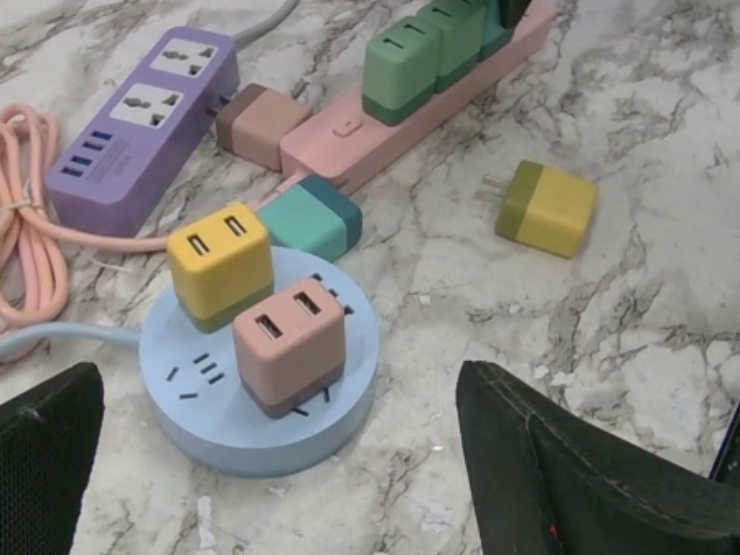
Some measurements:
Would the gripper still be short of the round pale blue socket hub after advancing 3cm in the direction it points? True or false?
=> true
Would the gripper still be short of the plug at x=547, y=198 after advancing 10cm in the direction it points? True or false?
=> true
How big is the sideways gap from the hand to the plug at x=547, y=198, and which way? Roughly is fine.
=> 13cm to the right
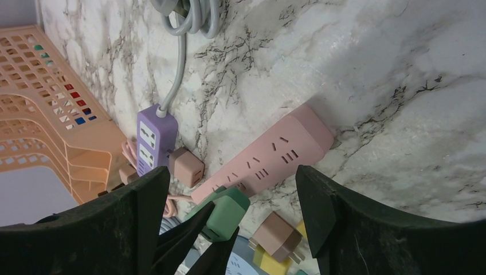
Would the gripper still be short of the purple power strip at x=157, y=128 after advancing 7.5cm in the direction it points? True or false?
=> true
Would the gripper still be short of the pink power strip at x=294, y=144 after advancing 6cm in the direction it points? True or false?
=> false
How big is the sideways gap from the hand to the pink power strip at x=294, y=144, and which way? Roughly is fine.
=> 5cm to the right
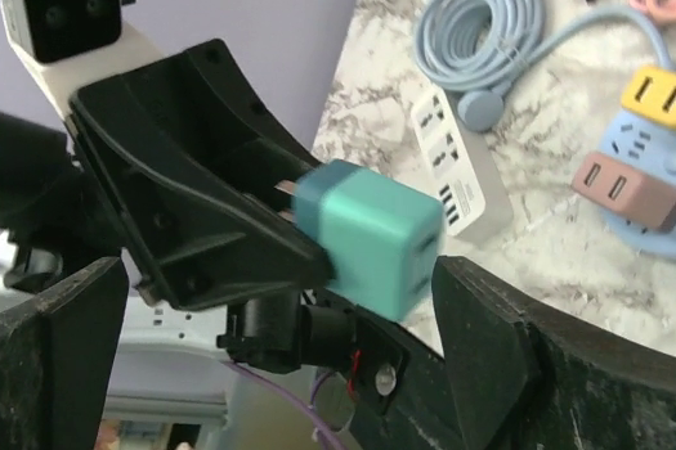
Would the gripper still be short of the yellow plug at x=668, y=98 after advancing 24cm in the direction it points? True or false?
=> false
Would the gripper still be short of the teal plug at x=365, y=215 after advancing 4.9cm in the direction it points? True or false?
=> false
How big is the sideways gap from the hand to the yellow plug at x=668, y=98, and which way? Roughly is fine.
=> 19cm to the right
